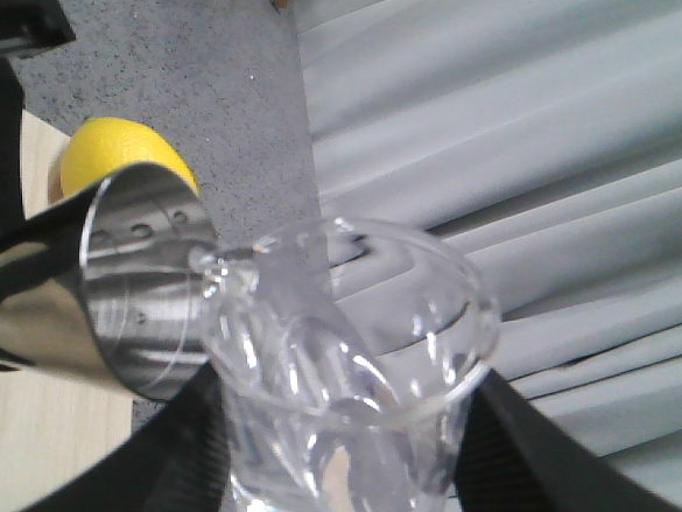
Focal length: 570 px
From the viewpoint of this shot, is the spot at x=668, y=146 under 25 centimetres away?
[A] No
[B] Yes
A
From the viewpoint of this shot, is the spot at x=136, y=280 under 9 centimetres away?
[A] Yes
[B] No
B
From the viewpoint of this shot, is the spot at x=140, y=324 under 20 centimetres away?
[A] No
[B] Yes
B
From the viewpoint of this shot, is the spot at x=39, y=279 under 5 centimetres away?
[A] No
[B] Yes
A
